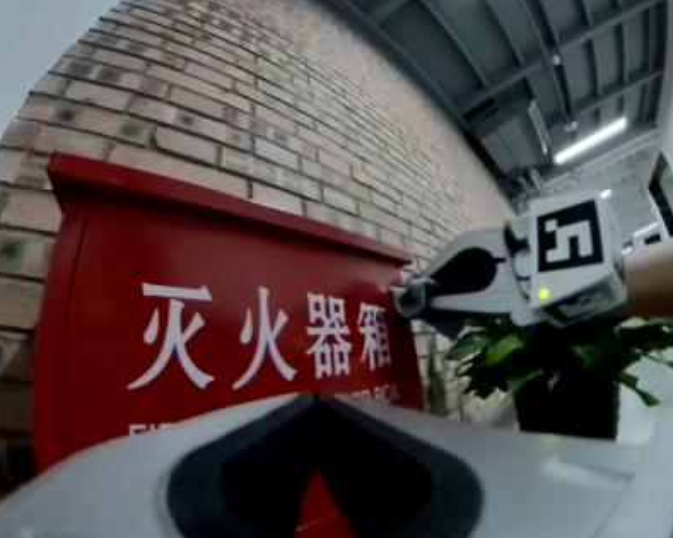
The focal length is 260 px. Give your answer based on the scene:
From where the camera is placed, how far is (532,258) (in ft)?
0.58

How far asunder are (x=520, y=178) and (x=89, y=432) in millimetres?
4520

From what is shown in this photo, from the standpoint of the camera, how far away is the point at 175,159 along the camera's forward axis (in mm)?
350

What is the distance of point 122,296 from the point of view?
4.45 inches

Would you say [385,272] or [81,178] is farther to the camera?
[385,272]

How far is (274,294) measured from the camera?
0.18 m

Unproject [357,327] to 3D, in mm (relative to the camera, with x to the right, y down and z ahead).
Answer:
(20, 53, 234)

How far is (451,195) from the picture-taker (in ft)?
4.31

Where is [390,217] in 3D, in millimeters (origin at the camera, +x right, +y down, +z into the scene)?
(160, -151, 754)

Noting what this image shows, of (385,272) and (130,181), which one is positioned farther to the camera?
(385,272)

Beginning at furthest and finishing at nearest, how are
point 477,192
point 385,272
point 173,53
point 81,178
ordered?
point 477,192, point 173,53, point 385,272, point 81,178

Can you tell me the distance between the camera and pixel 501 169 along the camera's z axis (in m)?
3.05

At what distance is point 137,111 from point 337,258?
0.43 meters

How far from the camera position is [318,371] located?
18.9cm

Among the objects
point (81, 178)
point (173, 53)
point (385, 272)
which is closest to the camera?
point (81, 178)

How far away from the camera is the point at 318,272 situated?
0.724 ft

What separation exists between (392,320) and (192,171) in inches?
14.81

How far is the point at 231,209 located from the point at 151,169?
0.910 feet

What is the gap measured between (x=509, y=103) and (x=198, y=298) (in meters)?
3.57

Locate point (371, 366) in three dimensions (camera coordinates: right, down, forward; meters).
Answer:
(0.033, 0.090, 0.231)

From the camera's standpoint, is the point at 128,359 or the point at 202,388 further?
the point at 202,388

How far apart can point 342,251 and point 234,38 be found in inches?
30.09

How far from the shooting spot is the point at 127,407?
0.10 metres
